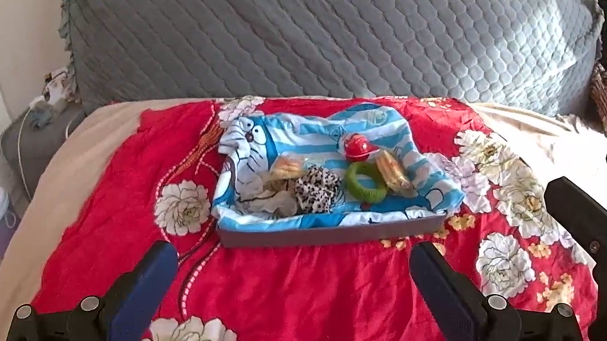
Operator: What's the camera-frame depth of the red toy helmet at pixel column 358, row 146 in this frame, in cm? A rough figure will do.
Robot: The camera is 43 cm from the red toy helmet at pixel column 358, row 146.
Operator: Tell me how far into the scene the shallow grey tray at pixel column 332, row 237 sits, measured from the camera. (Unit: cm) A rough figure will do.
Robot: About 33 cm.
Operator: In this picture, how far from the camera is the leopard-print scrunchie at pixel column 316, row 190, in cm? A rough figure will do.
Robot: 34 cm from the camera.
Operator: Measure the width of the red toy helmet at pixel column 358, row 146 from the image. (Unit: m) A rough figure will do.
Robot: That'd be about 0.05 m.
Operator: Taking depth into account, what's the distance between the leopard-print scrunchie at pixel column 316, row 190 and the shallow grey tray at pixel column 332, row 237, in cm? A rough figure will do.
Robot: About 6 cm.
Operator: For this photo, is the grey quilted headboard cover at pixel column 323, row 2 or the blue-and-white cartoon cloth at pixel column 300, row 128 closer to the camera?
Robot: The blue-and-white cartoon cloth is closer.
